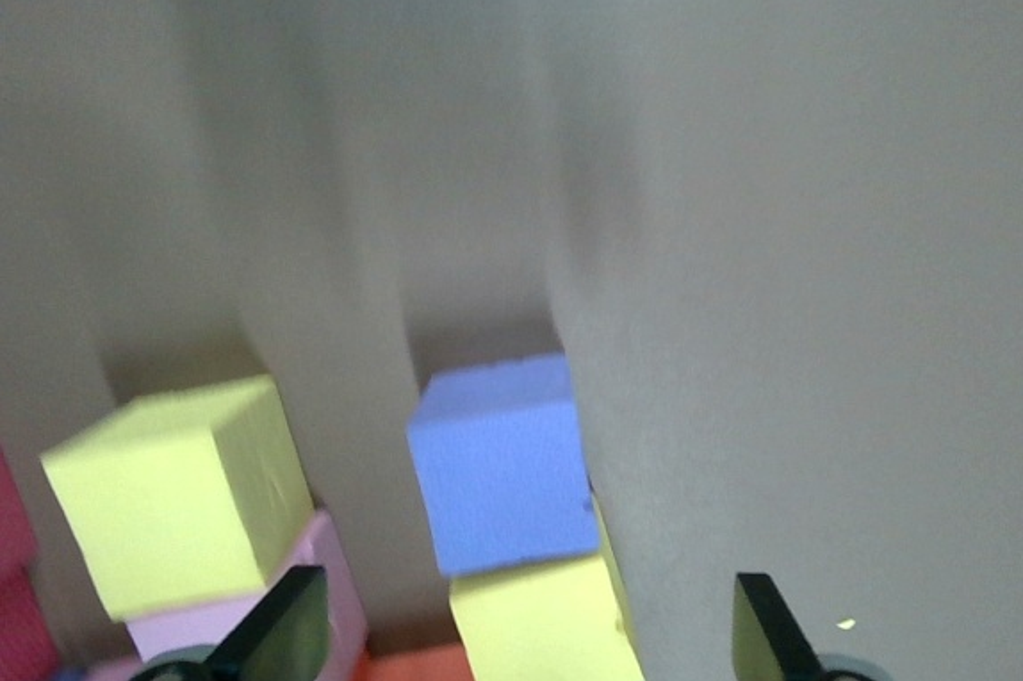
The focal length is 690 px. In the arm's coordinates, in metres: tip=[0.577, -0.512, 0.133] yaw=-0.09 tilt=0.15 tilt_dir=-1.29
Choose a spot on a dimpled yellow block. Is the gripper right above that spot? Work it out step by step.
Dimpled yellow block: pixel (184, 498)
Spot straight below the gripper: (533, 478)
Gap right in the image ≈ -0.121 m
Gap up in the image ≈ -0.006 m
Image right, in the arm's axes = (cos(yaw), sin(yaw)) = (cos(-0.09), sin(-0.09)) = (0.996, -0.090)
Image up, in the arm's axes = (-sin(yaw), cos(yaw)) = (0.090, 0.996)
Move = gap right × image right + gap up × image up = -0.121 × (0.996, -0.090) + (-0.006) × (0.090, 0.996) = (-0.121, 0.005) m
New position = tip + move = (0.577, -0.512) + (-0.121, 0.005) = (0.456, -0.507) m
Length of the move = √((-0.121)² + 0.005²) = 0.121 m
Lined up (within 0.02 m)? 0.121 ≥ 0.02, so no
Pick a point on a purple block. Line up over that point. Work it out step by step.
Purple block: pixel (492, 428)
Spot straight below the gripper: (533, 478)
Gap right in the image ≈ -0.013 m
Gap up in the image ≈ 0.019 m
Image right, in the arm's axes = (cos(yaw), sin(yaw)) = (cos(-0.09), sin(-0.09)) = (0.996, -0.090)
Image up, in the arm's axes = (-sin(yaw), cos(yaw)) = (0.090, 0.996)
Move = gap right × image right + gap up × image up = -0.013 × (0.996, -0.090) + 0.019 × (0.090, 0.996) = (-0.011, 0.020) m
New position = tip + move = (0.577, -0.512) + (-0.011, 0.020) = (0.566, -0.492) m
Length of the move = √((-0.011)² + 0.020²) = 0.023 m
Lined up already (within 0.02 m)? 0.023 ≥ 0.02, so no
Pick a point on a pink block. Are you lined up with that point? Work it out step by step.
Pink block: pixel (200, 624)
Spot straight below the gripper: (533, 478)
Gap right in the image ≈ -0.123 m
Gap up in the image ≈ -0.056 m
Image right, in the arm's axes = (cos(yaw), sin(yaw)) = (cos(-0.09), sin(-0.09)) = (0.996, -0.090)
Image up, in the arm's axes = (-sin(yaw), cos(yaw)) = (0.090, 0.996)
Move = gap right × image right + gap up × image up = -0.123 × (0.996, -0.090) + (-0.056) × (0.090, 0.996) = (-0.128, -0.045) m
New position = tip + move = (0.577, -0.512) + (-0.128, -0.045) = (0.449, -0.557) m
Length of the move = √((-0.128)² + (-0.045)²) = 0.136 m
Lined up (within 0.02 m)? 0.136 ≥ 0.02, so no
